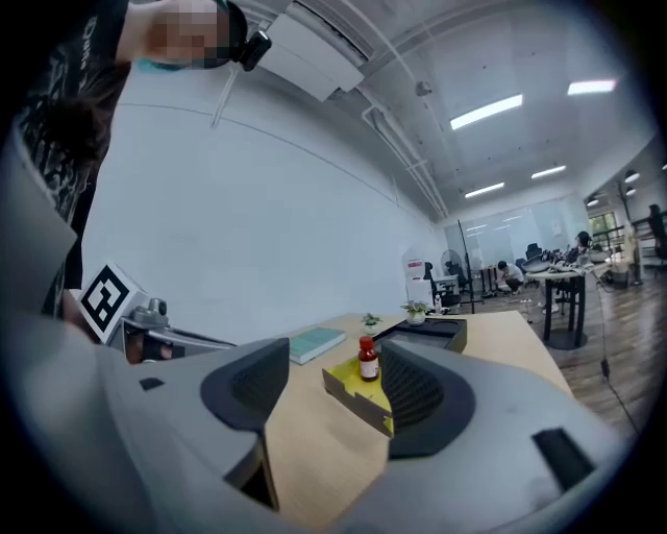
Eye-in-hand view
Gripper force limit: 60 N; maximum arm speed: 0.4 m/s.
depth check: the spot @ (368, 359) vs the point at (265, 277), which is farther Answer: The point at (265, 277)
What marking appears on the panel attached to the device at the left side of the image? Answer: The panel bears a black and white square pattern resembling a fiducial marker.
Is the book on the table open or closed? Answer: Closed
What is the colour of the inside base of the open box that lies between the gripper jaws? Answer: Yellow
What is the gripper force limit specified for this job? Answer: The gripper force limit specified for this job is 60 N.
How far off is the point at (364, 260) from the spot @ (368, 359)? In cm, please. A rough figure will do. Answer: 125 cm
